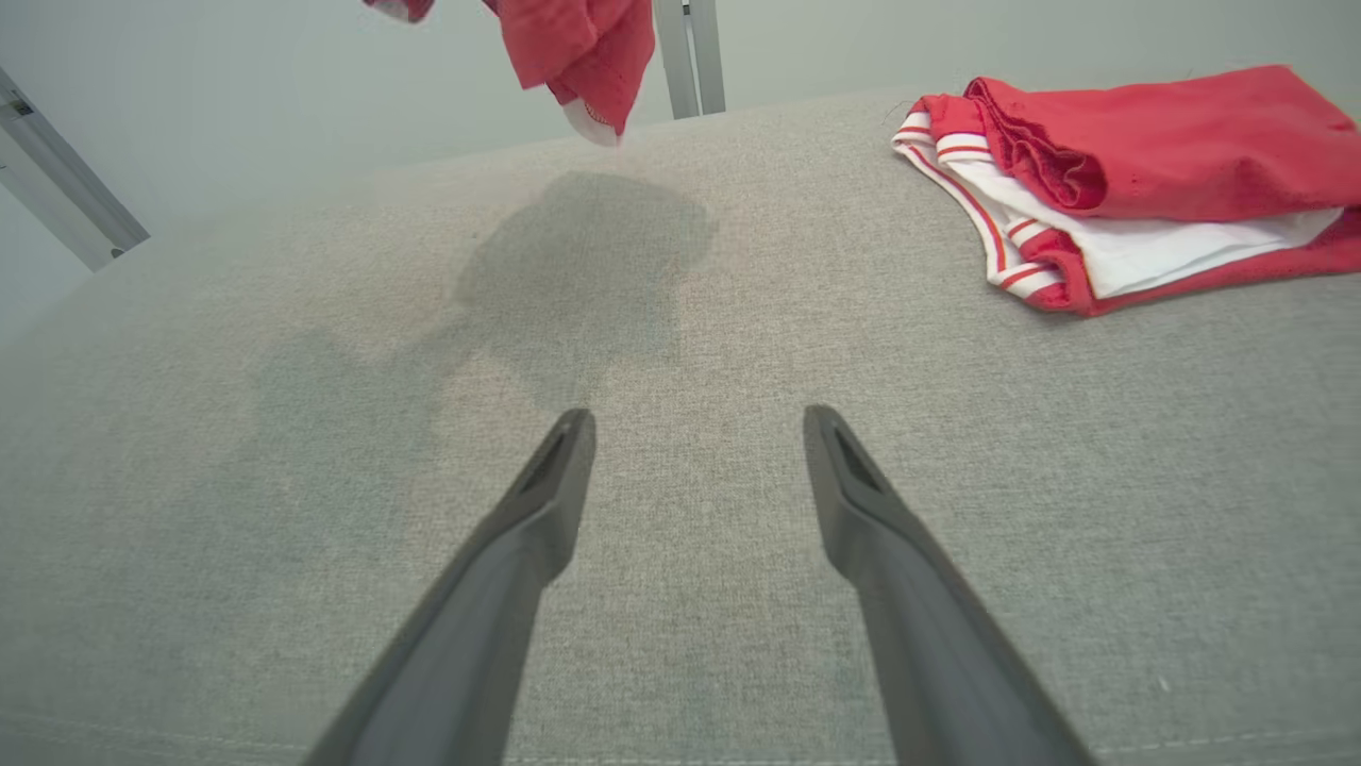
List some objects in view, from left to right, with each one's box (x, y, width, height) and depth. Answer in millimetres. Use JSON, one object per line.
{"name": "red cloth", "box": [364, 0, 291, 135], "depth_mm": 178}
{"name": "folded red shirt", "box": [893, 67, 468, 249], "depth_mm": 218}
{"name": "red cloth", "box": [964, 66, 397, 155], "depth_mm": 218}

